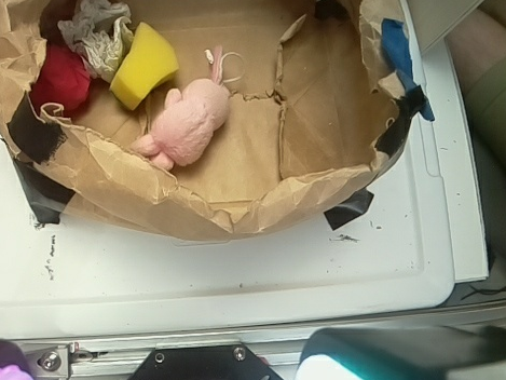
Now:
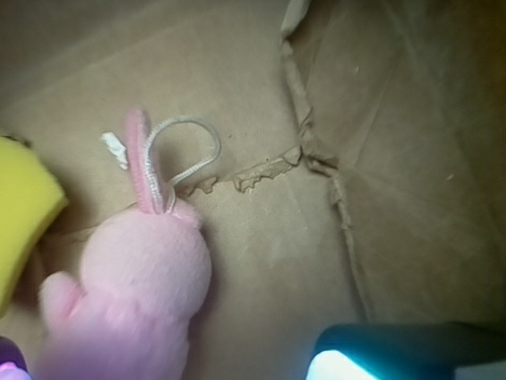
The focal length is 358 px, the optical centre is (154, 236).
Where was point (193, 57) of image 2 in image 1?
[242, 41]
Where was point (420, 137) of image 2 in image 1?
[322, 103]
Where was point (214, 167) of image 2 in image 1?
[237, 85]
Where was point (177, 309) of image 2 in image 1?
[216, 114]
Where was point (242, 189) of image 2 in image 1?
[245, 99]
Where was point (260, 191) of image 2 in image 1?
[252, 103]
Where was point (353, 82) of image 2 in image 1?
[302, 73]
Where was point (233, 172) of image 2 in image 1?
[244, 91]
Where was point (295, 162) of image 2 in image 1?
[270, 95]
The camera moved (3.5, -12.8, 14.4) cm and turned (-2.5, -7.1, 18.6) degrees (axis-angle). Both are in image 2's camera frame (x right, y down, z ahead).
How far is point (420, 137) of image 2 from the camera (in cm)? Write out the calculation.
Same point in image 1: (322, 103)
Lens distortion: too large to triangulate
Estimated depth ≈ 11.3 cm
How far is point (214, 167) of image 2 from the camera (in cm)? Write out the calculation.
Same point in image 1: (237, 85)
Lens distortion: small
Corrected for the turn = (237, 85) rotated by (2.5, 7.1, -18.6) degrees = (228, 35)
Disparity in y = 35 - 167 = -132 px
Pixels from centre = 35 - 236 = -201 px
Depth = (focal length · move down - pixels from centre · move ahead) / disparity = (358 · (-12.8) - (-201) · 14.4) / (-132) = (-4582.4 - (-2894.4)) / (-132) = -1688 / (-132) = 12.8 cm
